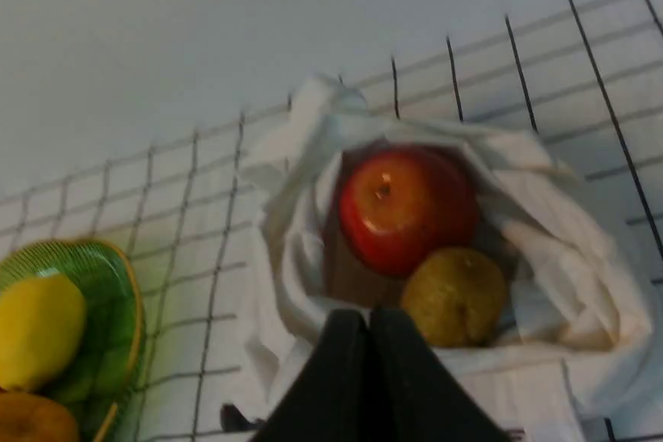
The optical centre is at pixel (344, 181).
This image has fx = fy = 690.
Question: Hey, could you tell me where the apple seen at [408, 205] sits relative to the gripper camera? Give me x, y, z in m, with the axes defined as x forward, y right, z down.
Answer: (0.393, 0.037, 0.014)

